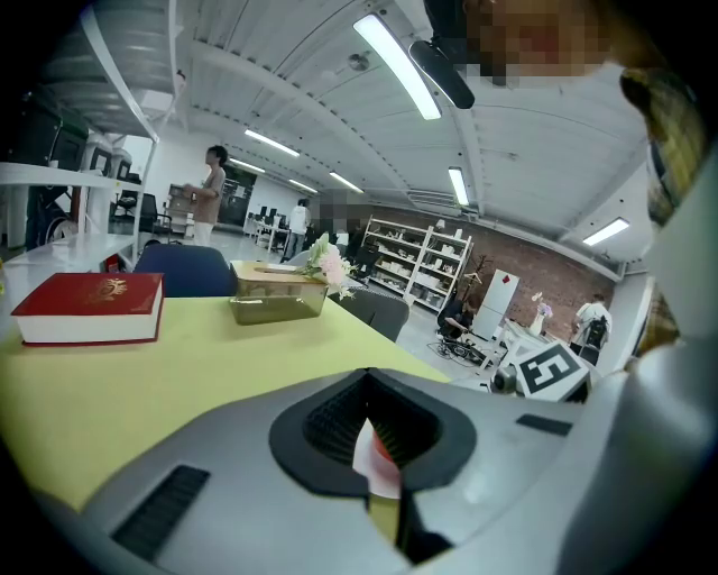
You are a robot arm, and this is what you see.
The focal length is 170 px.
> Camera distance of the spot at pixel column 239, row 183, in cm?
448.7 cm
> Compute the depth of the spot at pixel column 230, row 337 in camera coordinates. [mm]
248 mm
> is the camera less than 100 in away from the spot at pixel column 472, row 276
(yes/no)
no
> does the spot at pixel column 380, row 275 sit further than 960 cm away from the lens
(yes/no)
no
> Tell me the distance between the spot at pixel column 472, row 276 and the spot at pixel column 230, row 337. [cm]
444.5 cm
